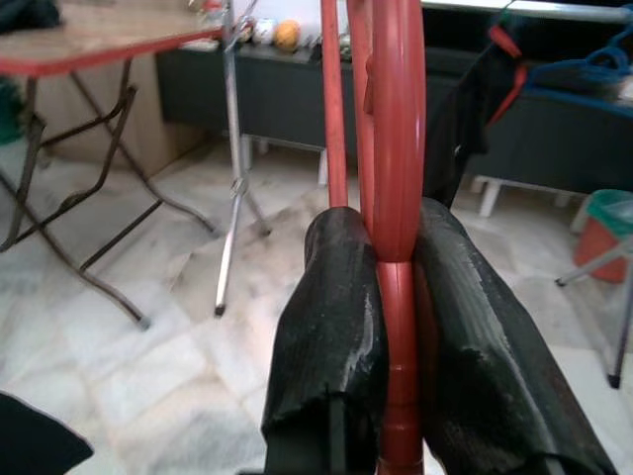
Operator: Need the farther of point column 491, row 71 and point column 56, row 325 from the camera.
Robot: point column 56, row 325
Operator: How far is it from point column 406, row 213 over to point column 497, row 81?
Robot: 93.3 cm
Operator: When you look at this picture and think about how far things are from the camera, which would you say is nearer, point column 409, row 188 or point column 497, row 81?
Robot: point column 409, row 188
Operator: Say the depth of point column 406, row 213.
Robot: 6.9 cm
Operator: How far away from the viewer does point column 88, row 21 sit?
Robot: 89.0 cm
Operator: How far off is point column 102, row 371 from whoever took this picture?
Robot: 94.2 cm
